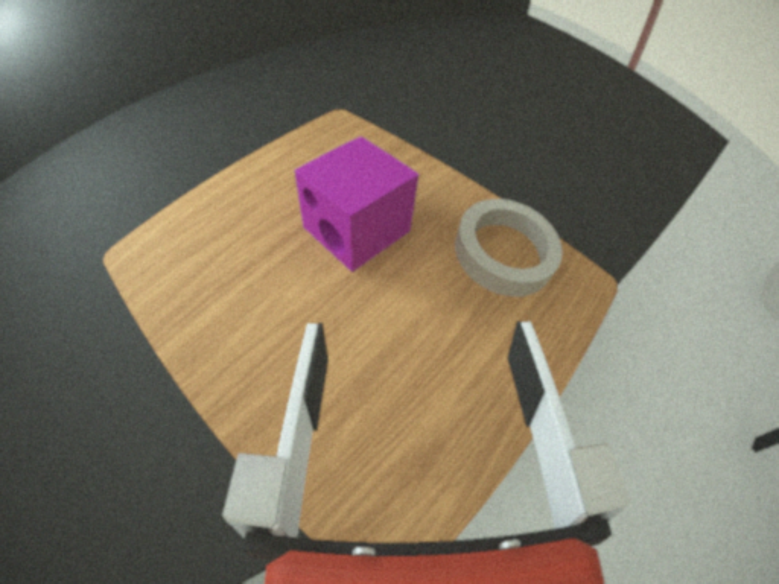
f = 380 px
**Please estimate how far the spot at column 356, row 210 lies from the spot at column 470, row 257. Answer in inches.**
4.5

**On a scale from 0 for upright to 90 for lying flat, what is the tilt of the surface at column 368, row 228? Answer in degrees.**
0

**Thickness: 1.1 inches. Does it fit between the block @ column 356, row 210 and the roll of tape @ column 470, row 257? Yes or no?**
Yes.

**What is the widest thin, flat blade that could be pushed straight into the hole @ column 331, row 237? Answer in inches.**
1.5

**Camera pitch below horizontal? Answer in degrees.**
57

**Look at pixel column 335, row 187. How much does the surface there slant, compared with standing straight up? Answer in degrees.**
90

